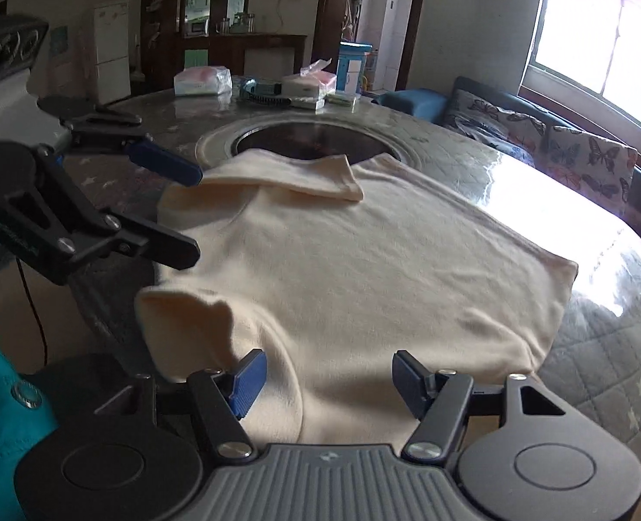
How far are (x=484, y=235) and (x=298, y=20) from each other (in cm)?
271.8

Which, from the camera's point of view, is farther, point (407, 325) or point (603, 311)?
point (603, 311)

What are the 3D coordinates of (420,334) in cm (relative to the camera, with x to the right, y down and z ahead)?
(6.2, 4.5, 19.1)

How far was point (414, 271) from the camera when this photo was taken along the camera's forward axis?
23.7 centimetres

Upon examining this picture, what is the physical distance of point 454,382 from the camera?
0.271 ft

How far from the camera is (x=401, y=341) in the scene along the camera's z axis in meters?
0.19

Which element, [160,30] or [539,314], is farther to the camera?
[160,30]

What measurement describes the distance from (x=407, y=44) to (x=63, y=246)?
2.39 meters

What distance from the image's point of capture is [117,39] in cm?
286.7

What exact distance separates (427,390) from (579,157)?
203.3 cm

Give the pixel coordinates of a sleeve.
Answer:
(185, 320)

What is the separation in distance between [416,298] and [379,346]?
0.05m

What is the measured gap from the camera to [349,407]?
154 mm

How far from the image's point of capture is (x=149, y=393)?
0.07 meters

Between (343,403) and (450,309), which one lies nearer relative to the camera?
(343,403)

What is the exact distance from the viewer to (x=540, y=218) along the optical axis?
38.3 centimetres

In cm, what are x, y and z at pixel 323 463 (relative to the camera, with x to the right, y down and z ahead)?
(0.0, 3.6, 5.0)

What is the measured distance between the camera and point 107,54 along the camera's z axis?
2.84 m
